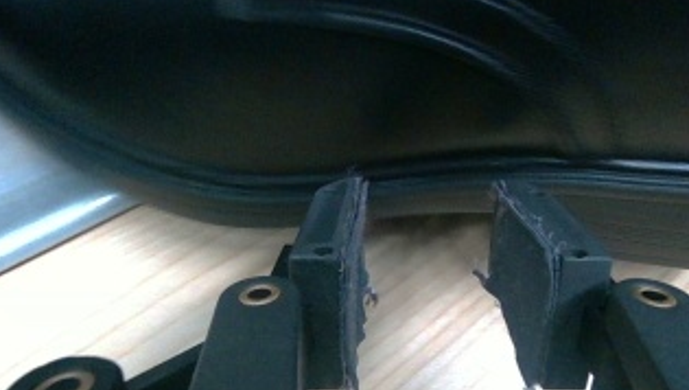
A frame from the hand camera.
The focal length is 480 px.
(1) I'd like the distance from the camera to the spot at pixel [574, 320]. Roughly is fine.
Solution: ~7cm.
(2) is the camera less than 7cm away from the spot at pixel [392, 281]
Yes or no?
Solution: No.
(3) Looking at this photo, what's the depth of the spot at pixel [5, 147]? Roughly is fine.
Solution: ~18cm.
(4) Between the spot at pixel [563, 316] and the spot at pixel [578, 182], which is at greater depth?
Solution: The spot at pixel [578, 182].
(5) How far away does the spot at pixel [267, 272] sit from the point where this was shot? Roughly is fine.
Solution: ~16cm.
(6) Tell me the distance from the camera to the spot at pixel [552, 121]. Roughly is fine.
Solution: ~10cm.
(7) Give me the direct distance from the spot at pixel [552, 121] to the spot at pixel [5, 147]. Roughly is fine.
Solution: ~18cm.
